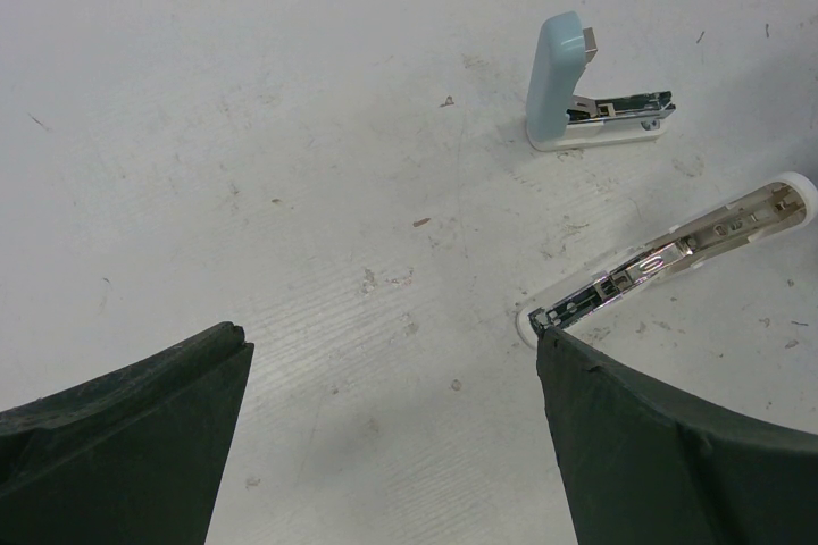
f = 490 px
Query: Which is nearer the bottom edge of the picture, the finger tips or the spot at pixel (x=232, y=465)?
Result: the spot at pixel (x=232, y=465)
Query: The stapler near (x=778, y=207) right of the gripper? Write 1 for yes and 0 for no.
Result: 1
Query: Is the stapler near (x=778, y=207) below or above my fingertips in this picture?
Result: above
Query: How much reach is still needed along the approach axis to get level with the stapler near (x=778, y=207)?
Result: 0.102m
